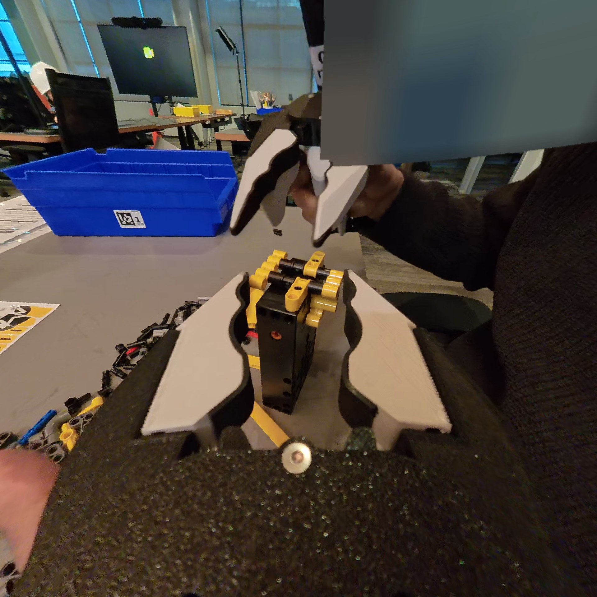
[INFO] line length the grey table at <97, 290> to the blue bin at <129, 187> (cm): 16.5
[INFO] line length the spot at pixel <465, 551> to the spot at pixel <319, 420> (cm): 16.0
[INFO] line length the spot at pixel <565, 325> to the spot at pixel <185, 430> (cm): 24.2
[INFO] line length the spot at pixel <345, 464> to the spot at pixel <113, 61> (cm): 693.7
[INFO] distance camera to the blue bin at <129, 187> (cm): 36.9
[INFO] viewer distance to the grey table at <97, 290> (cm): 30.9
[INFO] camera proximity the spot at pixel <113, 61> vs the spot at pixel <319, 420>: spot at pixel <319, 420>
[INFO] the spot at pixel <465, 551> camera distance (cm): 4.0
